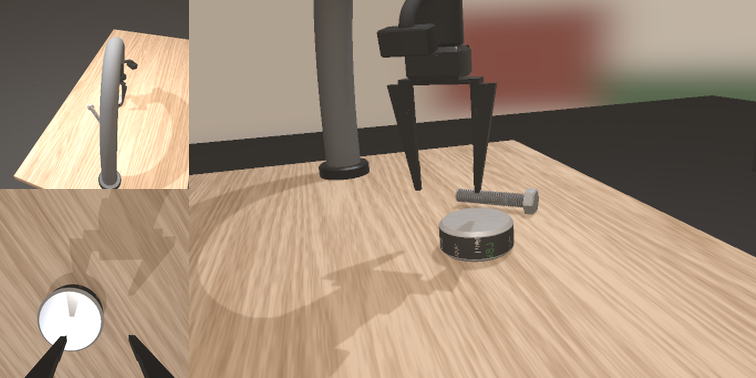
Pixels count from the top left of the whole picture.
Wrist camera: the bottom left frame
What's the straight distance from the surface at column 120, row 330 over to the can near column 71, row 317? -> 8.2 centimeters
What's the straight distance from the surface at column 33, row 195 over to the surface at column 111, row 227? -> 11.1 centimeters
What's the straight distance from the surface at column 14, row 332 over to the surface at column 106, row 219? -> 21.1 centimeters
What's the straight distance from the surface at column 151, row 220 over to the surface at column 16, row 280? -> 20.4 centimeters
